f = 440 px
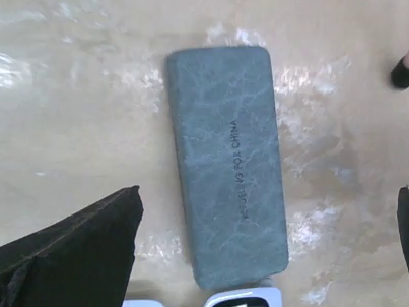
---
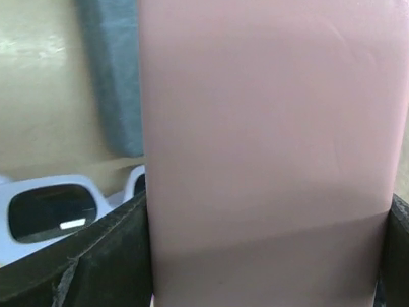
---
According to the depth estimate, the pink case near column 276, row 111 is eleven centimetres from the camera.
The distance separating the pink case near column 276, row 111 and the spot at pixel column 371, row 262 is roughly five centimetres.
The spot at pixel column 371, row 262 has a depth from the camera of twelve centimetres.
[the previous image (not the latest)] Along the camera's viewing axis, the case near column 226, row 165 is twenty-nine centimetres out.
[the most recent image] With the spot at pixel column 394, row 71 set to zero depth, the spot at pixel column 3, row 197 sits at eighteen centimetres.
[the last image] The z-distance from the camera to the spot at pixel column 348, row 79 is ten centimetres.
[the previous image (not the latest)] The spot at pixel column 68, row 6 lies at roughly thirty centimetres from the camera.
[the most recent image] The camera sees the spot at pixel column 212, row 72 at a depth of ten centimetres.
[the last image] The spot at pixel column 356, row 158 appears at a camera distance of eleven centimetres.
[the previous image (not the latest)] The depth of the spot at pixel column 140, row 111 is thirty-one centimetres.
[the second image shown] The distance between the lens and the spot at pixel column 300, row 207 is twelve centimetres.
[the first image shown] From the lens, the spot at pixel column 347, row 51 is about thirty-four centimetres away.
